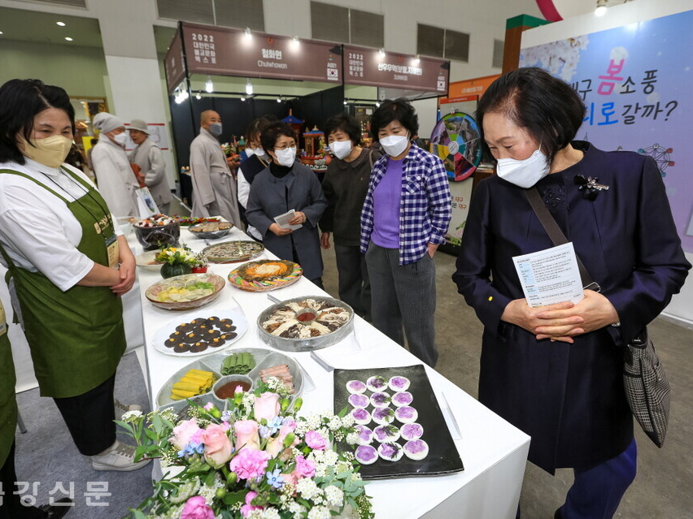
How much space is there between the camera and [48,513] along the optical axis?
1637mm

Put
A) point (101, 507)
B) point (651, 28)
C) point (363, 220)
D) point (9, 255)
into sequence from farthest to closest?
point (651, 28) → point (363, 220) → point (101, 507) → point (9, 255)

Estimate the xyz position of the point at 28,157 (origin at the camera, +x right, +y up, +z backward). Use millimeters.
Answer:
(-1133, 366, -1374)

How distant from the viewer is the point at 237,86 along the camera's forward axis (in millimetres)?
9317

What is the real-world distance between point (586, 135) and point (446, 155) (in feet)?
5.47

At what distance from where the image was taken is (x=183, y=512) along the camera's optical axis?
0.50 metres

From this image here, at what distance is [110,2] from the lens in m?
5.85

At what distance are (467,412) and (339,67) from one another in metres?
4.67

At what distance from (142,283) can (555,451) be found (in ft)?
6.51

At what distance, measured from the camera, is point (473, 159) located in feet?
14.3

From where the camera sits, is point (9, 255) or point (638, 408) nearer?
point (638, 408)

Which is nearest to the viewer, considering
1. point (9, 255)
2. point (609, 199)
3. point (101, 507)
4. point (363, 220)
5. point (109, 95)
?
point (609, 199)

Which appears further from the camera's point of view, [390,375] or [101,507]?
[101,507]

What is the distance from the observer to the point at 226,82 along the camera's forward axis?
8.76 meters

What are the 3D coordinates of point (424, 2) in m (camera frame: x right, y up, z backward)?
(1.77, 5.77, -8.38)

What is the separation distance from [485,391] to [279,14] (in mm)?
7620

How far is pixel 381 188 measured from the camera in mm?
2196

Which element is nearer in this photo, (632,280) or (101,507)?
(632,280)

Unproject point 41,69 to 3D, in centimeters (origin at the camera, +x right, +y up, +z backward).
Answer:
(-617, 385, -779)

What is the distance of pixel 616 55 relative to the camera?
2.99 meters

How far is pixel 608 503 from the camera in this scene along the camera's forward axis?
3.85 ft

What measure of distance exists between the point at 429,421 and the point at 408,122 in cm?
166

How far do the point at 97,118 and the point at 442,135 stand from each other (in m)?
3.68
